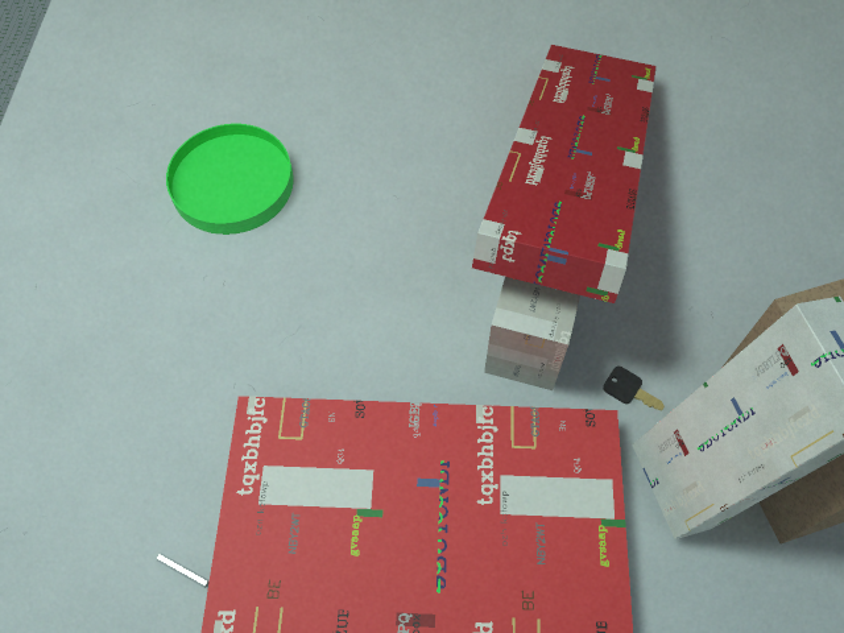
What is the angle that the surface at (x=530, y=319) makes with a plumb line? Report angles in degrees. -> 90°
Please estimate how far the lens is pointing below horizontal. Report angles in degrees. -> 62°
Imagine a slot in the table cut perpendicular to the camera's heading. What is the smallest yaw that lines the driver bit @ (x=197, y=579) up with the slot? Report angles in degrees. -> 27°
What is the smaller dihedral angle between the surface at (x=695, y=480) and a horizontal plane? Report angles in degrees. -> 75°
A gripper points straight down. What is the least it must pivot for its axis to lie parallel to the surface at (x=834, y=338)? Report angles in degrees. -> 75°
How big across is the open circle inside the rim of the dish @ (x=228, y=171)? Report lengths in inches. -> 3.4 inches
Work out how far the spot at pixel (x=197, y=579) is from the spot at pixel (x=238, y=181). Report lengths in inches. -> 11.1 inches
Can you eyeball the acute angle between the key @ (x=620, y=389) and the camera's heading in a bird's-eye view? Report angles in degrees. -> 54°
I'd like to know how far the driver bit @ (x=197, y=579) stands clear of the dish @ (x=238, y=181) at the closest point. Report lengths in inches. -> 8.8 inches
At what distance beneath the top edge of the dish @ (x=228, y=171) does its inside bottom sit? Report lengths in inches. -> 0.4 inches
